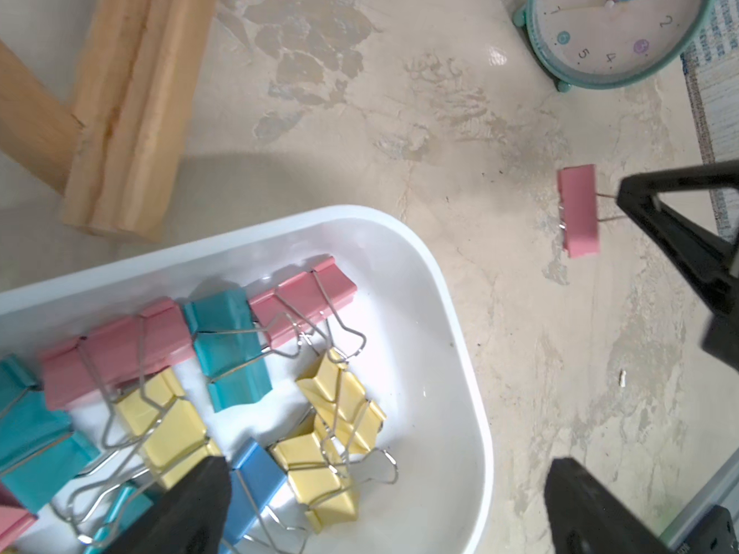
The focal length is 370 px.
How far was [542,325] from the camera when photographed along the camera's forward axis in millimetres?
288

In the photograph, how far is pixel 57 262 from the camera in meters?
0.165

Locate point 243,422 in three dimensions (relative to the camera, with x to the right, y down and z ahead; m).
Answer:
(-0.061, 0.067, 0.190)

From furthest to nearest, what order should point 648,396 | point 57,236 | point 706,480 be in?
point 706,480
point 648,396
point 57,236

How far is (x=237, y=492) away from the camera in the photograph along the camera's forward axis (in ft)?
0.572

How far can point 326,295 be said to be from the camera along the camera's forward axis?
7.61 inches

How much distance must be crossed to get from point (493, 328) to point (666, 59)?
228 millimetres

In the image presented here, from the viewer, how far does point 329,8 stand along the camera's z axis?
0.228 meters

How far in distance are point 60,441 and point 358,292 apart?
0.141m

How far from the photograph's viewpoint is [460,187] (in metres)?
0.262

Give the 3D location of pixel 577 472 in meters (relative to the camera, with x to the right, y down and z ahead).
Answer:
(0.047, 0.042, 0.083)

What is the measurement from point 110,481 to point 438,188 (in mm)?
226

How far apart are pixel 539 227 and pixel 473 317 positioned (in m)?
0.099

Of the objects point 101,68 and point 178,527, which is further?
point 101,68

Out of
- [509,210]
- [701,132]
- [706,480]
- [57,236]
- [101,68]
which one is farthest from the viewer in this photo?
[701,132]

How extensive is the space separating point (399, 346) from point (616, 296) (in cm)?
24.0

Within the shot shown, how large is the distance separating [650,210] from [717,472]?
1.258 feet

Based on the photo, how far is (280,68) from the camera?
21.2 centimetres

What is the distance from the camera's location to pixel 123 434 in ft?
0.556

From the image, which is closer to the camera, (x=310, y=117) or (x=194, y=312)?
(x=194, y=312)

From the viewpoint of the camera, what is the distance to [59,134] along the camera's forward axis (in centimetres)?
12.5

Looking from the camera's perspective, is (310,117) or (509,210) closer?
(310,117)

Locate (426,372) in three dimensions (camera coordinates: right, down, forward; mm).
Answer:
(33, 50, 212)
